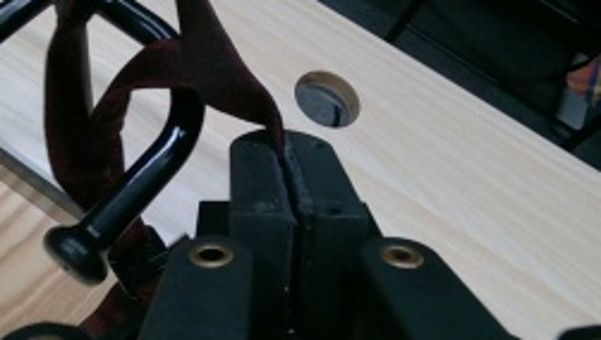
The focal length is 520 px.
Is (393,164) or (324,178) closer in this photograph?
(324,178)

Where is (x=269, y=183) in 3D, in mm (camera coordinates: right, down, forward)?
(-5, 2, 89)

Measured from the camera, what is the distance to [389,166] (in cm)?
36.9

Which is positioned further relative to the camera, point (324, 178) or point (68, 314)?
point (68, 314)

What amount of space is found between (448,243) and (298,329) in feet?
0.948

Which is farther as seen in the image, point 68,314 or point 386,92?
point 386,92

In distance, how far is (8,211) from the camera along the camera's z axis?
0.259m

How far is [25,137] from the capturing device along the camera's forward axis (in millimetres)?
289

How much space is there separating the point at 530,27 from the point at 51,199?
5.190ft

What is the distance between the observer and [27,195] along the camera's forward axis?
26.6cm

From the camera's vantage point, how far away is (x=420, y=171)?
37.7cm

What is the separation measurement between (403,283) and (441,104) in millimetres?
365

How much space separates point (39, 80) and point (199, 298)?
298 millimetres

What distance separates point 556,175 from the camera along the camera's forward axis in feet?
1.374

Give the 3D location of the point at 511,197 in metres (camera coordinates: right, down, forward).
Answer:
(0.148, 0.019, 0.393)

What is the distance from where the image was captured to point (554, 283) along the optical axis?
0.370 meters

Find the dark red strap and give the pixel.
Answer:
(120, 94)

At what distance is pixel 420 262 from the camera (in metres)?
0.074
